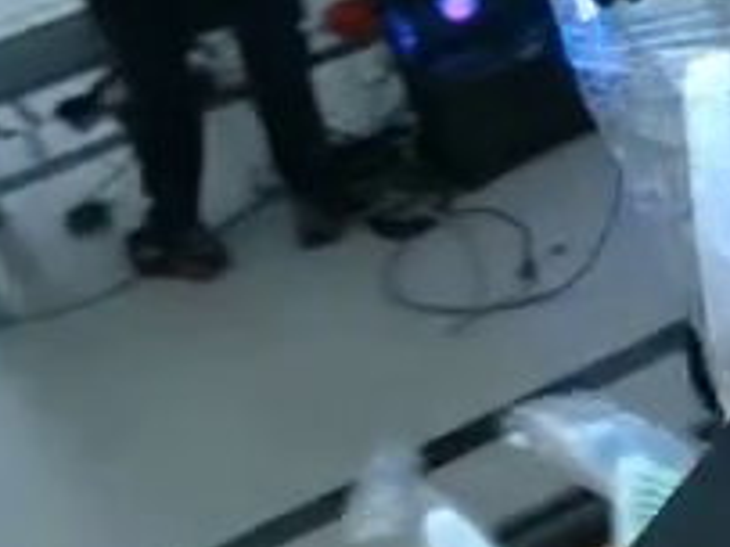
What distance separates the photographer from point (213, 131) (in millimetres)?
3010

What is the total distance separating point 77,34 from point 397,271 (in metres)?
0.788

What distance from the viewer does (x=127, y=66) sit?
230.1 centimetres

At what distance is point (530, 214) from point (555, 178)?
12.6 centimetres

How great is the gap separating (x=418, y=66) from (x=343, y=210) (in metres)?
0.362

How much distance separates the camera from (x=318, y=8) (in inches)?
109.32

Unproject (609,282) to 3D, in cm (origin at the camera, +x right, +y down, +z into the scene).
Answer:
(43.5, 1.7, 205.0)

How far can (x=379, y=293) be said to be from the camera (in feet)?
7.589

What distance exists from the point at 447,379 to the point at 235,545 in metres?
0.422

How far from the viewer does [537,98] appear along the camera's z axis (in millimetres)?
2454

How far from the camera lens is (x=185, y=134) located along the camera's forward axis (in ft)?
7.878

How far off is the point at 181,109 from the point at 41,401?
2.024 ft

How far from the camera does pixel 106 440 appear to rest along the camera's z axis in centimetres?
224.2

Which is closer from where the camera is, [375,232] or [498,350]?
[498,350]

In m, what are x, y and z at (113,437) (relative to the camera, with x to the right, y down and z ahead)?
(-0.423, 0.289, 2.247)

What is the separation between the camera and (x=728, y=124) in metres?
0.107

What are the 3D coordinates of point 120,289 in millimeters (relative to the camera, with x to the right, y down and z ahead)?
(-498, 33, 2715)

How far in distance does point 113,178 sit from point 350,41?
76.5 cm

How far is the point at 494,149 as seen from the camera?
247.8 centimetres
